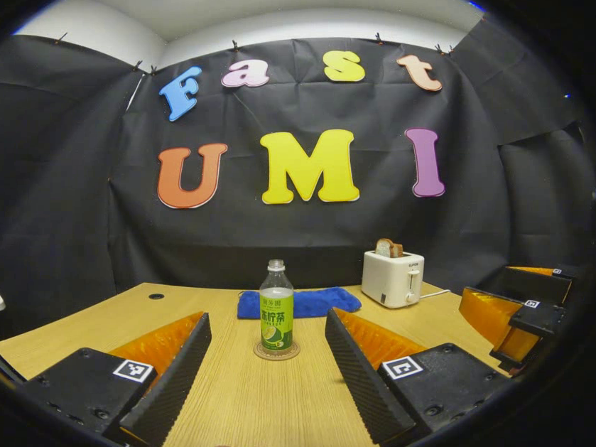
Prompt: What depth would a depth sensor at the camera report for the point at column 373, row 234? Report lengths in cm. Round it. Return JSON.
Response: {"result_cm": 72}

Prompt: What depth would a depth sensor at the camera report for the point at column 87, row 273? Report lengths in cm. Round it. Return JSON.
Response: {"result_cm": 55}

Prompt: Please report the distance between the lens and the point at column 76, row 170. Report lengths in cm. Round it. Return JSON.
Response: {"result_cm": 53}

